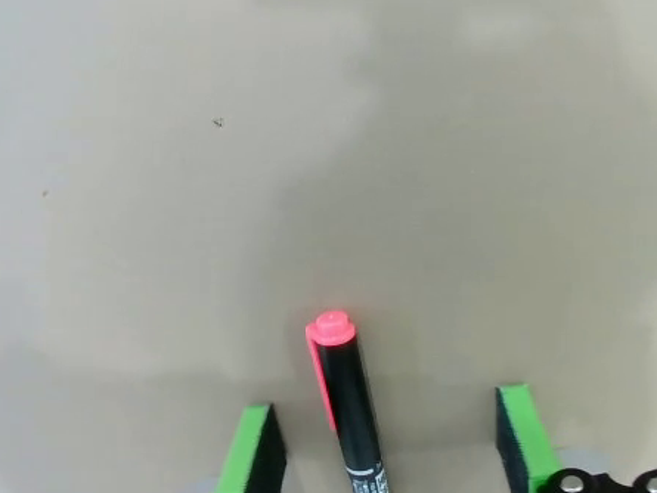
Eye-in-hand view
- Does the spot at pixel (386, 171) or the spot at pixel (399, 449) sit farther from the camera?
- the spot at pixel (399, 449)
- Give me the range from the camera to the spot at pixel (514, 11). Roughly is fine.
- 0.11 m
- Which is the more faraway one, the spot at pixel (415, 478) or the desk seen at (124, 124)?
- the spot at pixel (415, 478)
- So how far away from us is the spot at pixel (408, 25) in this picture? Roughly is fine.
- 0.11 m
- Depth to the spot at pixel (579, 236), please. Roughly is fine.
- 0.12 m
